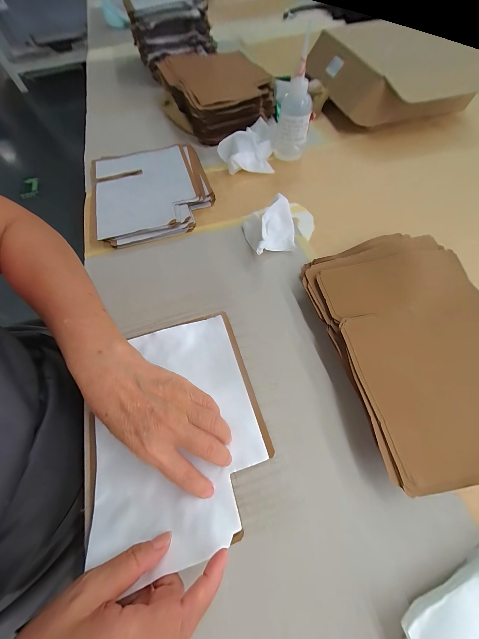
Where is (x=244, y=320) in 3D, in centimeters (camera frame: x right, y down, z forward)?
(0.7, 0.2, 30.8)

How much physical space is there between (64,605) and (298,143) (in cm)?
67.2

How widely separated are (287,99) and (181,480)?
607 mm

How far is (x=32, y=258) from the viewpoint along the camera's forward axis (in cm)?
22.3

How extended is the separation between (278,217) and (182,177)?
8.37 inches

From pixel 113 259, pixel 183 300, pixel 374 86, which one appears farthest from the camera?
pixel 374 86

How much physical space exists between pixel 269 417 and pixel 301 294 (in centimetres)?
18.1

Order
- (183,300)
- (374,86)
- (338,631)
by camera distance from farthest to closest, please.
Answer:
(374,86) > (183,300) > (338,631)

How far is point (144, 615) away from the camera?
0.141 meters

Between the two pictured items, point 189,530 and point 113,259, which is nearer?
point 189,530

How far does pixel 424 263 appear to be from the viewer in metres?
0.292

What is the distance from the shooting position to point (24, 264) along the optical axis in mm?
222

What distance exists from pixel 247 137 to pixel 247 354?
44.4 centimetres

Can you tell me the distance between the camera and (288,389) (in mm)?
270

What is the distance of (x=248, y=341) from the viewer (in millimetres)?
295

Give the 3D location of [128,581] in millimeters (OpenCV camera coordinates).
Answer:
(-85, 201, 163)

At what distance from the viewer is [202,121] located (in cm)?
46.5

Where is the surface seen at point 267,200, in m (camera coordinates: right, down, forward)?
(0.055, -0.228, 0.422)

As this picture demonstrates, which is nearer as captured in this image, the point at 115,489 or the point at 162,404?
the point at 162,404

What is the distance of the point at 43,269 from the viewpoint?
22.2cm

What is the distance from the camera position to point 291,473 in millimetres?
229

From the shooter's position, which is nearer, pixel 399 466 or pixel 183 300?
pixel 399 466

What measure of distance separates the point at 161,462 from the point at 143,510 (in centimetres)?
7.2
